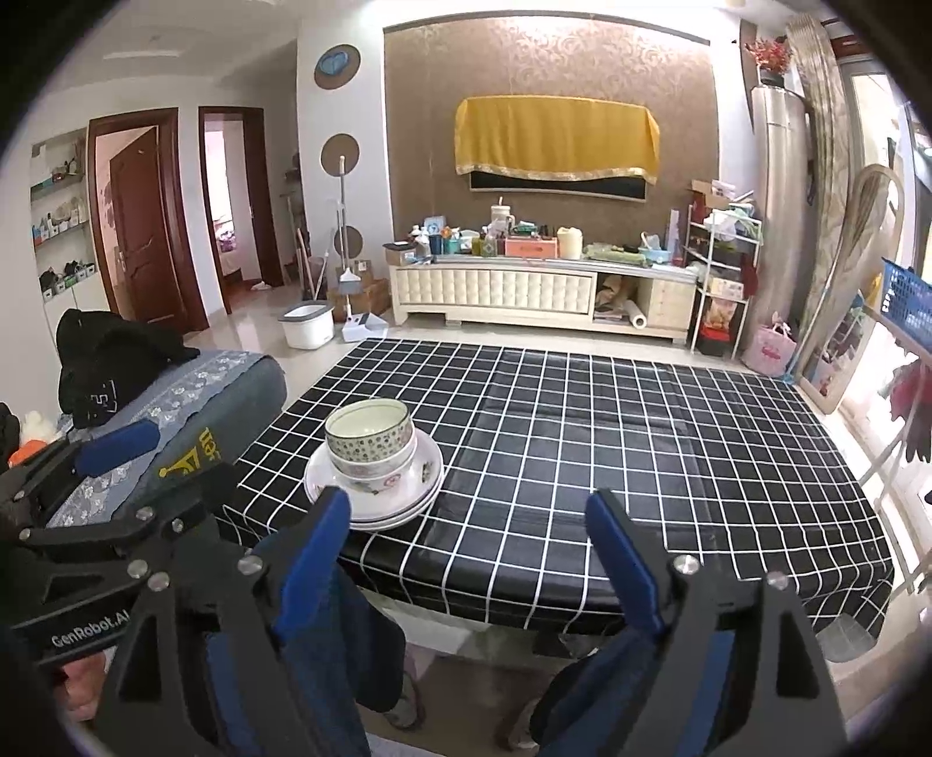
For a two-finger grasp, how wide is the white floral bowl seen at column 370, row 430? Round it. Answer in a sentence. The real-world width of the white floral bowl seen at column 370, row 430 is close to 0.10 metres.
